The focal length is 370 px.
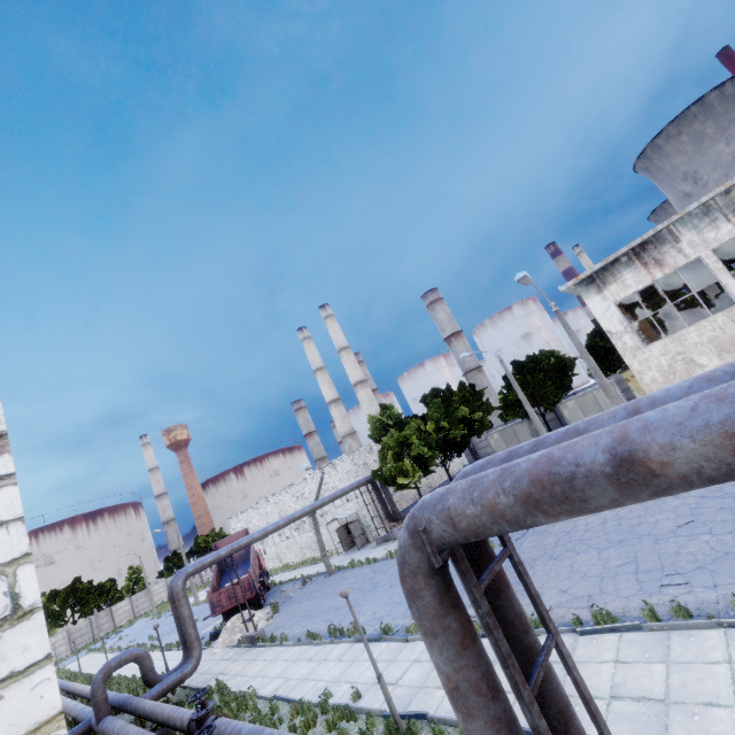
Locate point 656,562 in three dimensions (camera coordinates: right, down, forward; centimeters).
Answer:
(841, 567, 1070)

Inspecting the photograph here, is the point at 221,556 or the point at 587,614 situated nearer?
the point at 587,614

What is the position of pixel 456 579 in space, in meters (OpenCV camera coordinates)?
(3.92, 9.34, 16.20)

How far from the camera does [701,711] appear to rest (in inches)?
243

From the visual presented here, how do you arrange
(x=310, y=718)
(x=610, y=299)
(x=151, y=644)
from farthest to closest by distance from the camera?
1. (x=151, y=644)
2. (x=610, y=299)
3. (x=310, y=718)

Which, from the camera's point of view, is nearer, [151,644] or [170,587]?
[170,587]

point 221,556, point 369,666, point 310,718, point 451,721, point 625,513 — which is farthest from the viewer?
point 221,556

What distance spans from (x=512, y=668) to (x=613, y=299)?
1976 centimetres

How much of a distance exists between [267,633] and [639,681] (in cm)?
2028

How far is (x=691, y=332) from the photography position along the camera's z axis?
16891mm

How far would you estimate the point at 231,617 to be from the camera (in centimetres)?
2667

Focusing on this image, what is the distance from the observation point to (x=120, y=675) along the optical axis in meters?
25.9

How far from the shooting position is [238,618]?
23922mm

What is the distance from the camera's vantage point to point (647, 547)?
38.3ft

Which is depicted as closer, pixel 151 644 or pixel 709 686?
pixel 709 686

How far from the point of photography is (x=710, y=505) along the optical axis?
40.4 ft

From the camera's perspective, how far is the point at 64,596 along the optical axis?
59.1 metres

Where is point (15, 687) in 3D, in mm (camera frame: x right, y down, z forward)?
(-1665, 1513, 1738)

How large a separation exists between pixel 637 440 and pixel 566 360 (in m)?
45.8

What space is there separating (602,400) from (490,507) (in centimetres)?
3936

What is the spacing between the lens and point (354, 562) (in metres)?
26.9

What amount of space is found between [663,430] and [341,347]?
5731 cm

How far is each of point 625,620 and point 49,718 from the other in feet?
38.0
